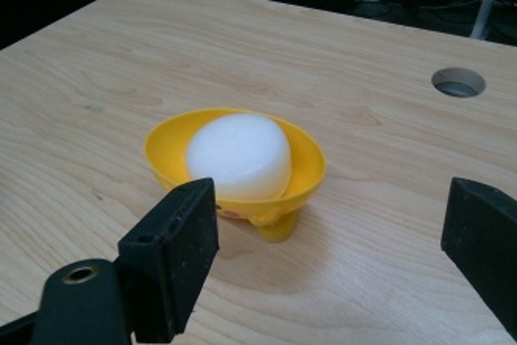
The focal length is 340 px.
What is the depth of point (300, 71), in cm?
36.3
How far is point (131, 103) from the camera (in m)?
0.352
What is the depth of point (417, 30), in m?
0.396
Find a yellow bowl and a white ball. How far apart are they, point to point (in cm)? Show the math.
Yellow bowl: pixel (272, 214), depth: about 19.9 cm
White ball: pixel (238, 152), depth: about 20.3 cm
Offset across the image: about 4.2 cm
Depth offset = 20.3 - 19.9 = 0.4 cm
Straight-line distance = sqrt(offset across the image^2 + depth offset^2) = sqrt(4.2^2 + 0.4^2) = 4.2 cm
